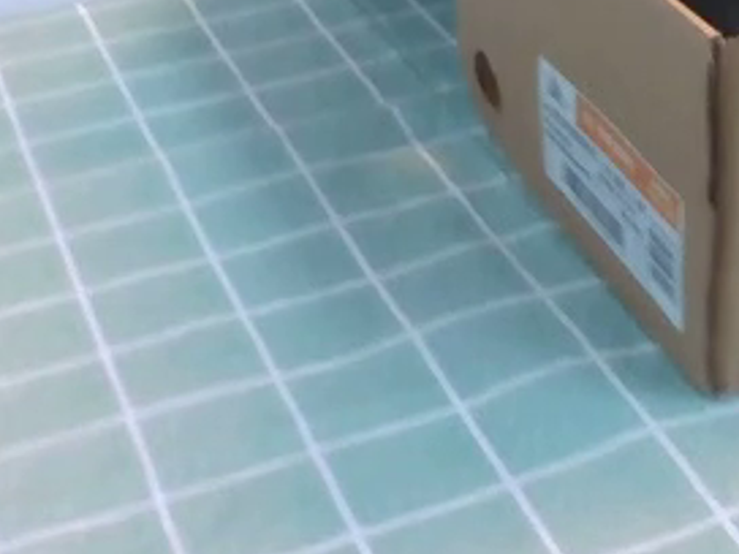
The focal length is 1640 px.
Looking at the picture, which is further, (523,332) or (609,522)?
(523,332)

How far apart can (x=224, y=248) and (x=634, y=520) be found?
19.4cm

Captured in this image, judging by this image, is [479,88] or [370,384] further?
[479,88]

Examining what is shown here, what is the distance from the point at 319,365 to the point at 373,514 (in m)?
0.071

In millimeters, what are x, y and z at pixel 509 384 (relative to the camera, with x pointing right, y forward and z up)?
(43, 509, -33)

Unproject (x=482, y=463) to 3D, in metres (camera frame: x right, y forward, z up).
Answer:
(0.033, 0.482, -0.054)

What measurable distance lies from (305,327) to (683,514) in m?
0.147

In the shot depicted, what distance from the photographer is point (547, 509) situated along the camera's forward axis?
46.4 cm

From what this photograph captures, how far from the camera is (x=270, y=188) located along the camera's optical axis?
0.616 meters

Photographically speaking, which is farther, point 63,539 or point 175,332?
point 175,332

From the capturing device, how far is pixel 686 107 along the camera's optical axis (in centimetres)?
44.9

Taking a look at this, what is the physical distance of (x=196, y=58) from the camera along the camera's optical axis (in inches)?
27.84

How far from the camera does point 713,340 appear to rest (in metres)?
0.482

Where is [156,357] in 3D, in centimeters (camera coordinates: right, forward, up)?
(-6.9, 53.8, -2.6)

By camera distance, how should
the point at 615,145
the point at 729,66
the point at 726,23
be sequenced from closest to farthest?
the point at 729,66 < the point at 615,145 < the point at 726,23

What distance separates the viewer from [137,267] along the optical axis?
0.581m

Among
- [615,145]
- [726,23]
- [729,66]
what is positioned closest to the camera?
[729,66]

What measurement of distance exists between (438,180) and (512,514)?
17.6 centimetres

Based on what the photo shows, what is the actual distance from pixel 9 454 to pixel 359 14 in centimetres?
29.7

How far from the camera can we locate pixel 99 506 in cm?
48.6

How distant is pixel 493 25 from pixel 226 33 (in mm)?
173

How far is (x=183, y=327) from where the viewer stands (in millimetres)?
550

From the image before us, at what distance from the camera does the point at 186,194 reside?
618mm
